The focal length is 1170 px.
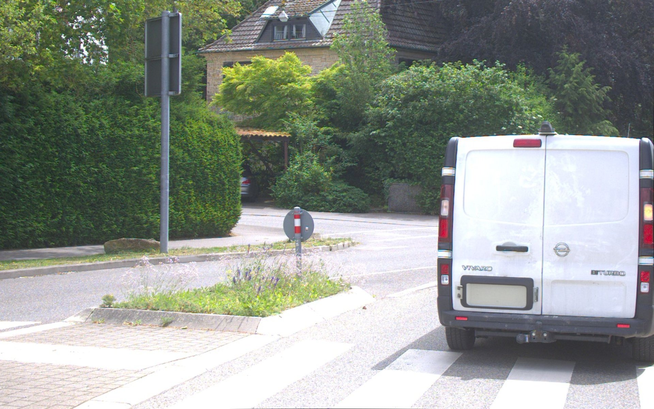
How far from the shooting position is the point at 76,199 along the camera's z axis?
80.0ft

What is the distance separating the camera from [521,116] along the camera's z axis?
43.1m

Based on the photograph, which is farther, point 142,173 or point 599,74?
point 599,74

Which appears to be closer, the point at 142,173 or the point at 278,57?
the point at 142,173

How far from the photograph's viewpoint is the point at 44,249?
919 inches

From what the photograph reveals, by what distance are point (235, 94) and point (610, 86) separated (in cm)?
1526

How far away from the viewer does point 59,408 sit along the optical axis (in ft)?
24.5

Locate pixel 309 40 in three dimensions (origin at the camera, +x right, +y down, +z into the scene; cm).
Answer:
(-70, -714, 5263)

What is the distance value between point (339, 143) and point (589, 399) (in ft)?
125

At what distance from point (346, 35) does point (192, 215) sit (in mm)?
21553

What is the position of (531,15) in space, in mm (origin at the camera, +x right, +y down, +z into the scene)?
(8350, -7411, 47245)

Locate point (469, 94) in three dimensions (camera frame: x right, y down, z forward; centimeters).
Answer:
(529, -385, 4262)

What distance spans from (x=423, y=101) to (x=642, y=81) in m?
9.84

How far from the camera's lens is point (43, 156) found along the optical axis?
933 inches

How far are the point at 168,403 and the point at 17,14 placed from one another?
11.2 meters

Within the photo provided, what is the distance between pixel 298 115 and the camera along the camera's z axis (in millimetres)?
46120

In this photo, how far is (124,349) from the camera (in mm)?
10070

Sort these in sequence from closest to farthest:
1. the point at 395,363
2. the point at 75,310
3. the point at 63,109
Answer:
the point at 395,363 < the point at 75,310 < the point at 63,109

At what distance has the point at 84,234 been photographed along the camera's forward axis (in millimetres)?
24652

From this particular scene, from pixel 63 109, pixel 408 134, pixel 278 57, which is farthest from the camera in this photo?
pixel 278 57

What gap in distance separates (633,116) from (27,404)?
44.2 meters

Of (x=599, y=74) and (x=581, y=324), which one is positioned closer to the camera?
(x=581, y=324)

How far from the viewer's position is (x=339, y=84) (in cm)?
4590
